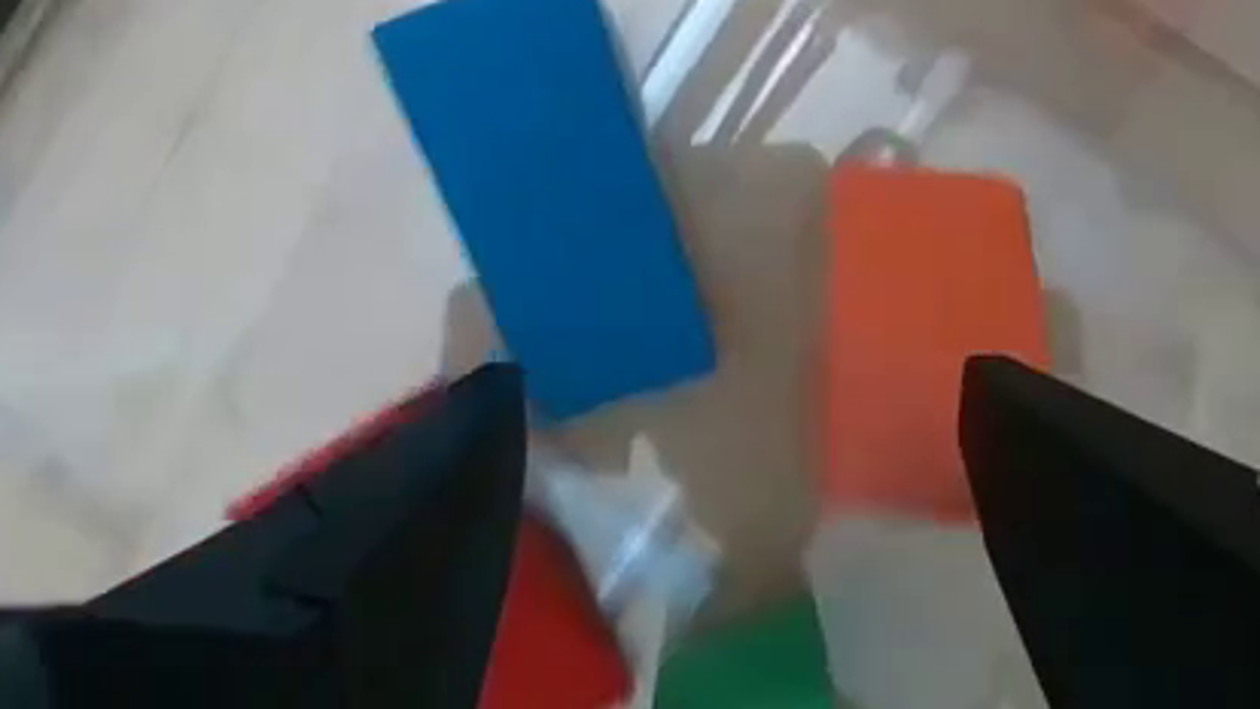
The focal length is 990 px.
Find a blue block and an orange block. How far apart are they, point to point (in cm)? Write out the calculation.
Blue block: at (503, 62), depth ≈ 13.5 cm
Orange block: at (935, 284), depth ≈ 14.4 cm
Offset in the image plane ≈ 6.9 cm
Depth offset = 14.4 - 13.5 = 0.9 cm
Distance = √(offset in the image plane² + depth offset²) = √(6.9² + 0.9²) = 7.0 cm
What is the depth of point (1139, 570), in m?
0.07
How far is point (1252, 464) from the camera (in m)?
0.15
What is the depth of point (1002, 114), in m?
0.16
